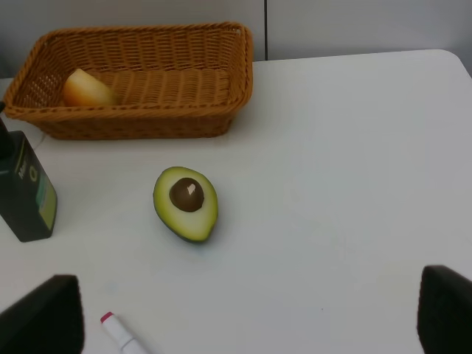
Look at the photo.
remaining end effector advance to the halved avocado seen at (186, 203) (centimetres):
29.9
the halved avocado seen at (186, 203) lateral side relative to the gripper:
left
